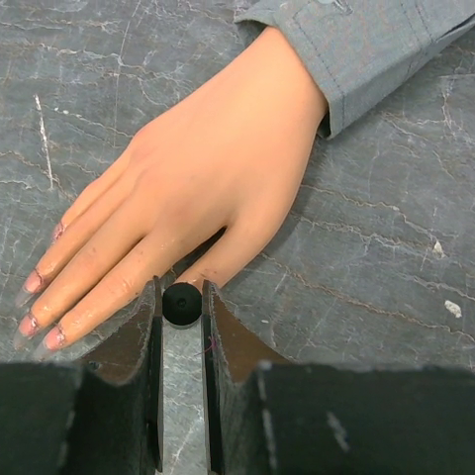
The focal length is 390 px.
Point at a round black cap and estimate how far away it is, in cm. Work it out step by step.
Position in the image: (183, 297)
Opposite edges: (182, 283), (182, 326)
Size in pixels = 326 - 283 = 43 px
Actual size ≈ 1.4 cm
Distance = focal length × actual size / size in pixels = 390 × 1.4 / 43 = 12.7 cm
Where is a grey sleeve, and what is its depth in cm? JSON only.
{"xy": [358, 47], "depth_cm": 15.8}
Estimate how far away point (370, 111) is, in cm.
19.3
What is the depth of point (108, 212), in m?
0.19
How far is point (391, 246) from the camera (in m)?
0.18
